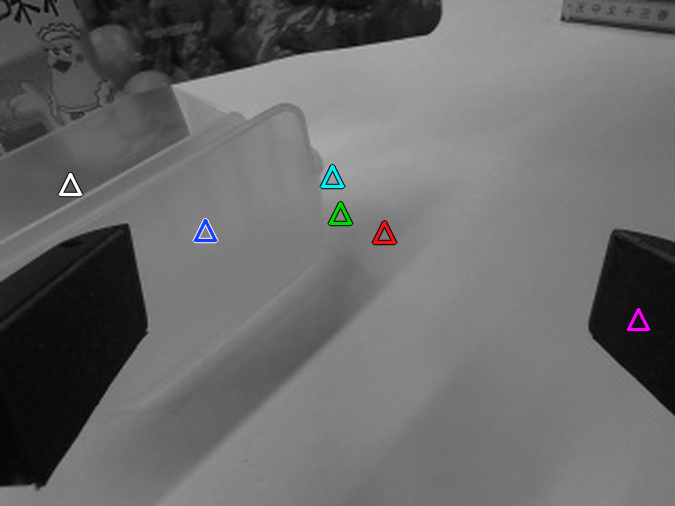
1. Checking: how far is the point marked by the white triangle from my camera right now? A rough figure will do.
25 cm
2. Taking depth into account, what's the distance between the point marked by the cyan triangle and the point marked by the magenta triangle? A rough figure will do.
22 cm
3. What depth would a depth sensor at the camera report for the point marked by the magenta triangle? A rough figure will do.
8 cm
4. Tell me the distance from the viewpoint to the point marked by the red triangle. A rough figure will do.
24 cm
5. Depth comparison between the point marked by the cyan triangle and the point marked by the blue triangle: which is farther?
the point marked by the cyan triangle
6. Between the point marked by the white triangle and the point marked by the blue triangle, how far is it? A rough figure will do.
14 cm
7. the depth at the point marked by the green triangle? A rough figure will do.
26 cm
